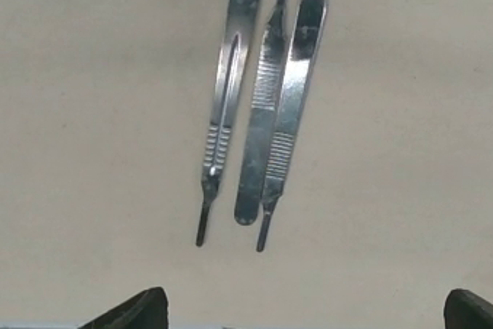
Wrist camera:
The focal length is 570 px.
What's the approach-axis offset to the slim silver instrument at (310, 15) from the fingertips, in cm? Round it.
13 centimetres
